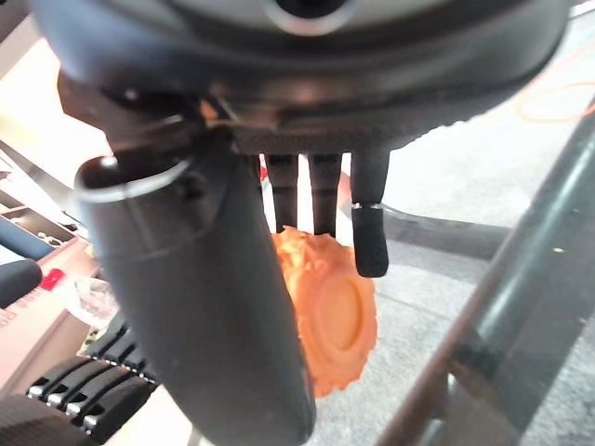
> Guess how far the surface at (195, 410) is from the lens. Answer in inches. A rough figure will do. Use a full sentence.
The distance between the lens and the surface at (195, 410) is 3 in.
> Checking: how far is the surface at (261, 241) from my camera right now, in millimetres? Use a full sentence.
The surface at (261, 241) lies at roughly 62 mm from the camera.
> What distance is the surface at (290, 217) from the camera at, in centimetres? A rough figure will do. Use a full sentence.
The surface at (290, 217) has a depth from the camera of 15 cm.
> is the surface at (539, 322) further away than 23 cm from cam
no
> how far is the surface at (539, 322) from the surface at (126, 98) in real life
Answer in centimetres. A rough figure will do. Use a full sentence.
Taking depth into account, the surface at (126, 98) and the surface at (539, 322) are 19 cm apart.
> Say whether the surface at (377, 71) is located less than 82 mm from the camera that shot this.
yes
